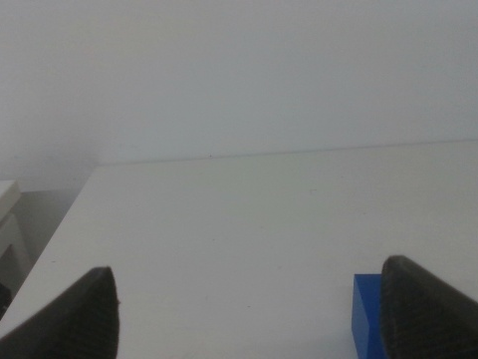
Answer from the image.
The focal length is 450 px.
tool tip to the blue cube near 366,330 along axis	13.5 cm.
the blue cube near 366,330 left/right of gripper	Right.
